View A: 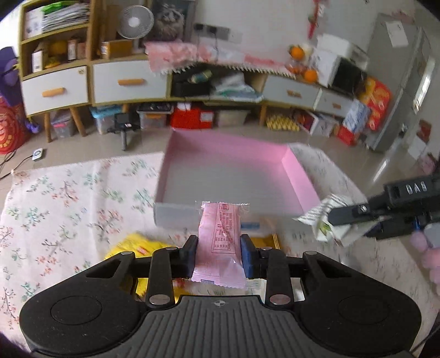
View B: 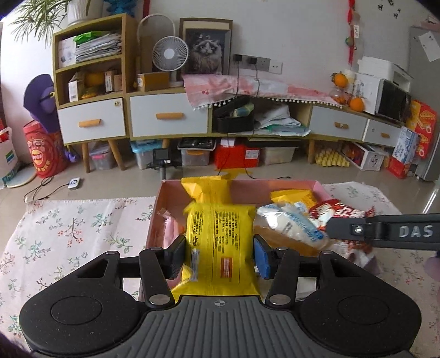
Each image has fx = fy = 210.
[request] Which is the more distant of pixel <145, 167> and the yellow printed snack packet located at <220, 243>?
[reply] Pixel <145, 167>.
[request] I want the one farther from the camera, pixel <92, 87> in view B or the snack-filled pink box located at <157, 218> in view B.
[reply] Pixel <92, 87> in view B.
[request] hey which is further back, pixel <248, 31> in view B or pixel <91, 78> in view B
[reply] Pixel <248, 31> in view B.
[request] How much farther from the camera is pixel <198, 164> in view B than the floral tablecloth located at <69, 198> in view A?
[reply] 81.3 cm.
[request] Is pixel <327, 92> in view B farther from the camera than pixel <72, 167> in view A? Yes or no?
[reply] Yes.
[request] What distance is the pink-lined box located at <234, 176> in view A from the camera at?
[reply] 37.8 cm.
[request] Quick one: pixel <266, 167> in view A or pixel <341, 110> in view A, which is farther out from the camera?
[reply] Pixel <341, 110> in view A.
